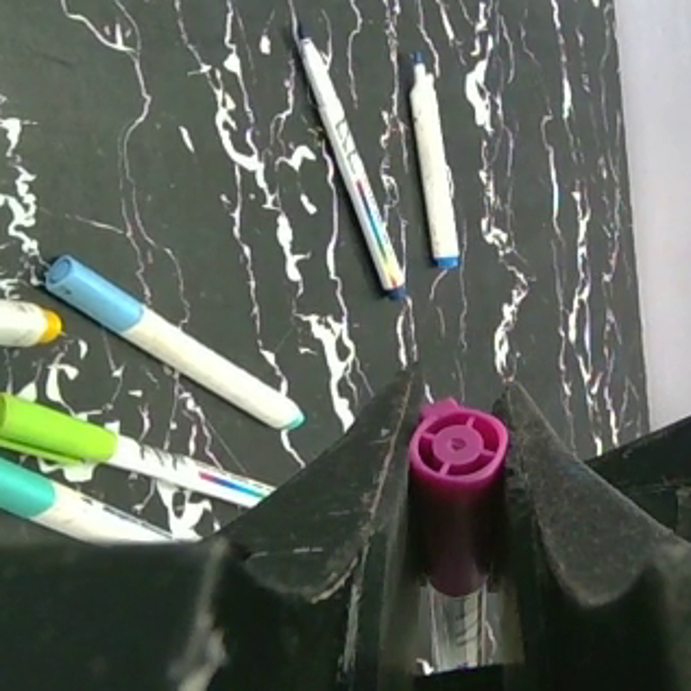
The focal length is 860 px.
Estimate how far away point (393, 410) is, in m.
0.12
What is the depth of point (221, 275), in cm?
32.7
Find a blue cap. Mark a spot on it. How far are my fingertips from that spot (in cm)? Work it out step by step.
Where the fingertips would meet: pixel (458, 393), depth ≈ 14.9 cm
Blue cap: pixel (70, 280), depth ≈ 26.2 cm
Forward = object depth - fingertip depth = 26.2 - 14.9 = 11.3 cm
Right of the fingertips ≈ -12.1 cm
Down from the fingertips ≈ -2.0 cm
Total distance = √(forward² + right² + down²) = √(11.3² + (-12.1)² + (-2.0)²) = 16.7 cm
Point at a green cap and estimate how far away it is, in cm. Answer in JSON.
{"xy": [20, 426], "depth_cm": 24.7}
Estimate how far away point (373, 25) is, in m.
0.41
